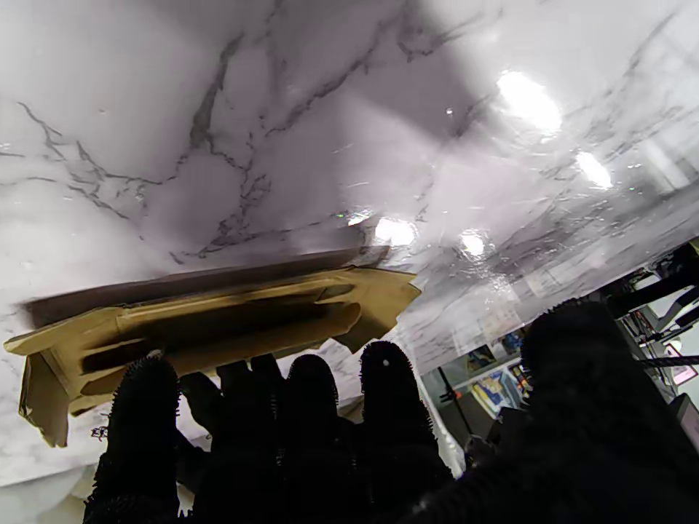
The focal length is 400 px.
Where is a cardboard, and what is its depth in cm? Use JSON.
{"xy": [235, 322], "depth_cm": 21.3}
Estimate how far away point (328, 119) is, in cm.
12.1
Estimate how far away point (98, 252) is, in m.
0.136
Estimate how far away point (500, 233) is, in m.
0.270
